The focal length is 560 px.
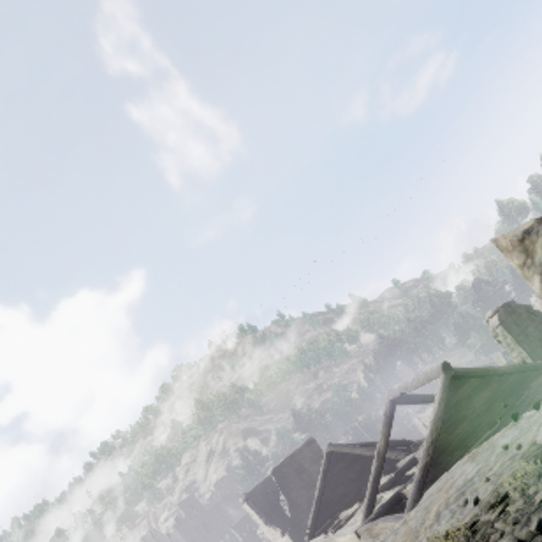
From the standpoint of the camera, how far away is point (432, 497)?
6071mm

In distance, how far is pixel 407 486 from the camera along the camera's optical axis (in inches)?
783

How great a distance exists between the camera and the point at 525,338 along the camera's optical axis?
23.6 meters

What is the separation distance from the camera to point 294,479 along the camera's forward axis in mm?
37823

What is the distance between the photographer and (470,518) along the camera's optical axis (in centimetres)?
427

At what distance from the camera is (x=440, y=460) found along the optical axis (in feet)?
55.2

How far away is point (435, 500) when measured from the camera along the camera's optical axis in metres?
5.77

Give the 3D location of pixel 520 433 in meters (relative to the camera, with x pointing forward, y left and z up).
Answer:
(5.52, -2.65, -1.73)

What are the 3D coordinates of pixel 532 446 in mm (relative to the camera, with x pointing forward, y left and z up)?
(4831, -2452, -1632)

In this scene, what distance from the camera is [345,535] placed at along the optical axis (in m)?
20.6

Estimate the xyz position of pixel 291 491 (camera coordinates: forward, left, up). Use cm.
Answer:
(3735, -143, -1557)

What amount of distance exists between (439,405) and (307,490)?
2312 cm

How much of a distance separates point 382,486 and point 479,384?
31.3 feet

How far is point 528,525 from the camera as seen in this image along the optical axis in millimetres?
3255
